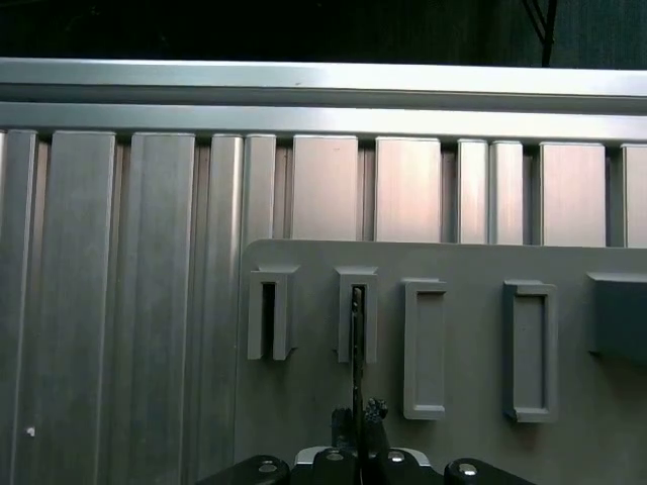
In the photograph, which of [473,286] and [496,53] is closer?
[473,286]

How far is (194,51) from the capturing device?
1.027 meters

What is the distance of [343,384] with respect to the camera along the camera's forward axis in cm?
18.0

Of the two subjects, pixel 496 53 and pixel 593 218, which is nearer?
pixel 593 218

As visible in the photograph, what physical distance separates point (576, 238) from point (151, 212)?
0.662 feet

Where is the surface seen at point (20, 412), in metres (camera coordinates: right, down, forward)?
(-0.141, 0.077, 0.186)

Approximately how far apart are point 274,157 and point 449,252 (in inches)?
3.64

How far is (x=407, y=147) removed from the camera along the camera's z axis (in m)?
0.190

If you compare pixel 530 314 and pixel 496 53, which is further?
pixel 496 53

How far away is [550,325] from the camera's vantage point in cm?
17.0

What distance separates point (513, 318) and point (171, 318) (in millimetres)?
154

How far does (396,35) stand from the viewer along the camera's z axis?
102.6cm

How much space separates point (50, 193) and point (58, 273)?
0.039 meters

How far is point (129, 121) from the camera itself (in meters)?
0.191

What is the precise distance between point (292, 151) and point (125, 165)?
81 millimetres

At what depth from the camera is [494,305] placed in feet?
0.591

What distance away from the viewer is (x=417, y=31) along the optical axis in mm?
1026

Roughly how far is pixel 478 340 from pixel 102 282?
0.578 feet

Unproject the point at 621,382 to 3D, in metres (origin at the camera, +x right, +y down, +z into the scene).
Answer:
(0.136, 0.061, 0.180)

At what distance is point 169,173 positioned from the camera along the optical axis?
7.49 inches

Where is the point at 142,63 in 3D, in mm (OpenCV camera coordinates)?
(-87, -89, 192)
